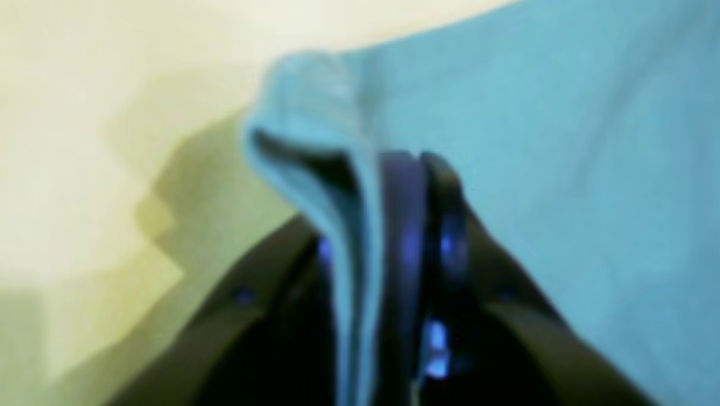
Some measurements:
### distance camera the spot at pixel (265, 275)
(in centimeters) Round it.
9 cm.

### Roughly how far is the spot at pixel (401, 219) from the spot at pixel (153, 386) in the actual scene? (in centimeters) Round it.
4 cm.

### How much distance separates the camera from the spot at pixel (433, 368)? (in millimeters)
97 mm.

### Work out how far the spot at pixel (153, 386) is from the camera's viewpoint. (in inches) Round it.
3 in.

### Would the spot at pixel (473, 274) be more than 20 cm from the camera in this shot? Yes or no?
No.

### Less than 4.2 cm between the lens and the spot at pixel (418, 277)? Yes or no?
No.

